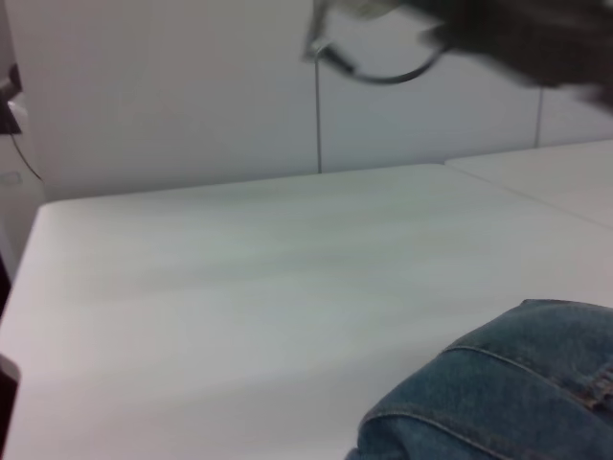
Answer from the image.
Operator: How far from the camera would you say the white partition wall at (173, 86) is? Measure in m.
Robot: approx. 0.762 metres
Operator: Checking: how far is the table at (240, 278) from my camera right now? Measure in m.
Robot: approx. 0.525 metres
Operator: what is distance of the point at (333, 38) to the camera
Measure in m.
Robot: approx. 0.790 metres
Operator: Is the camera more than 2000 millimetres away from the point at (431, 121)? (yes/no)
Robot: no
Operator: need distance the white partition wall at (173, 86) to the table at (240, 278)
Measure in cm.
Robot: approx. 35.2 centimetres
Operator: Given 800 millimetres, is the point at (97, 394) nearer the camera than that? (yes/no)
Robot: yes
